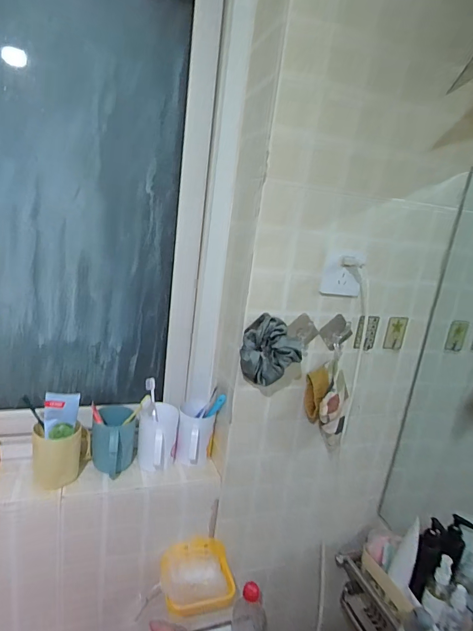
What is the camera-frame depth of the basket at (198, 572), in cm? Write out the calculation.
Opposite edges: (186, 540), (205, 613)
Physical span across the line of sight ≈ 14.9 cm
Apparent span = sqrt((205 - 186)^2 + (613 - 540)^2) = 75 px
Focal length ≈ 360 px
Distance = focal length * physical span / apparent span = 360 * 14.9 / 75 = 71.5 cm
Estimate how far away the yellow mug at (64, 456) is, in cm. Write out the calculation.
Opposite edges: (39, 425), (39, 488)
Physical span across the line of sight ≈ 11.6 cm
Apparent span = 488 - 425 = 63 px
Distance = focal length * physical span / apparent span = 360 * 11.6 / 63 = 66.3 cm
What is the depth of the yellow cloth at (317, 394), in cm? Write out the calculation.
Opposite edges: (320, 366), (313, 423)
Physical span across the line of sight ≈ 11.4 cm
Apparent span = sqrt((320 - 313)^2 + (423 - 366)^2) = 57 px
Distance = focal length * physical span / apparent span = 360 * 11.4 / 57 = 72.0 cm
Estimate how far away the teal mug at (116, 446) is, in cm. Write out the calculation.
Opposite edges: (114, 405), (112, 478)
Physical span across the line of sight ≈ 14.4 cm
Apparent span = sqrt((114 - 112)^2 + (478 - 405)^2) = 73 px
Distance = focal length * physical span / apparent span = 360 * 14.4 / 73 = 71.0 cm
